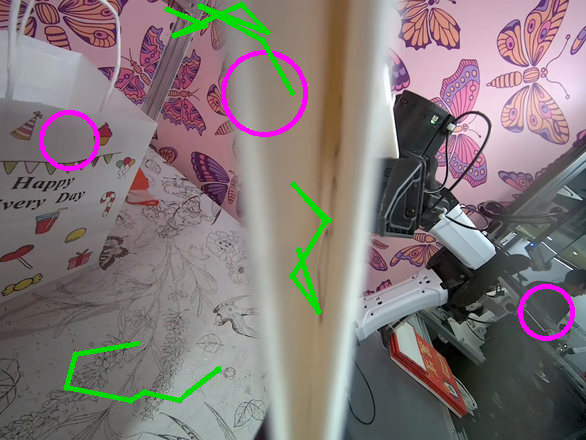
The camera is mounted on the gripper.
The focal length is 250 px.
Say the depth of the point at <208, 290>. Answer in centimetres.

around 53.9 cm

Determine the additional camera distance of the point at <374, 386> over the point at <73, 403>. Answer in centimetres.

around 30.9 cm

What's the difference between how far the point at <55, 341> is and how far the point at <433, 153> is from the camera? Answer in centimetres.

around 6.1 cm

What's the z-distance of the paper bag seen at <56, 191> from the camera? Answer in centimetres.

around 28.6 cm

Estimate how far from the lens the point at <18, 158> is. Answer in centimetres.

around 23.7 cm

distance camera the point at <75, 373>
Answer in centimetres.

around 32.7 cm

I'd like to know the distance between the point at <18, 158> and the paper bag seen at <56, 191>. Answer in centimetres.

around 5.4 cm

